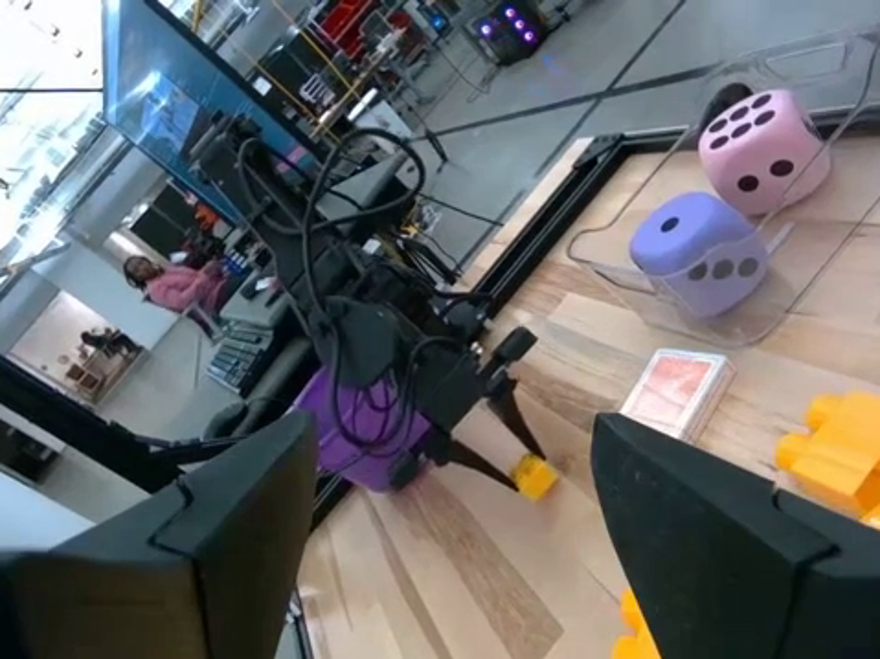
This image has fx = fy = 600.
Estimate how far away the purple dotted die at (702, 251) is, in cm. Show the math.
True span ~ 10.4 cm
Edge pixels: (655, 211), (750, 292)
Apparent span = sqrt((750 - 655)**2 + (292 - 211)**2) = 125 px
Depth = focal length * true span / apparent span = 600 * 10.4 / 125 = 49.9 cm
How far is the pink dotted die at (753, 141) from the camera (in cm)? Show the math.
True span ~ 10.0 cm
Edge pixels: (733, 107), (790, 202)
Apparent span = sqrt((790 - 733)**2 + (202 - 107)**2) = 111 px
Depth = focal length * true span / apparent span = 600 * 10.0 / 111 = 54.1 cm
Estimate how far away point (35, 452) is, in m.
5.187
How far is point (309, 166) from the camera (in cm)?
102.4
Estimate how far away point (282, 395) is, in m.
1.117
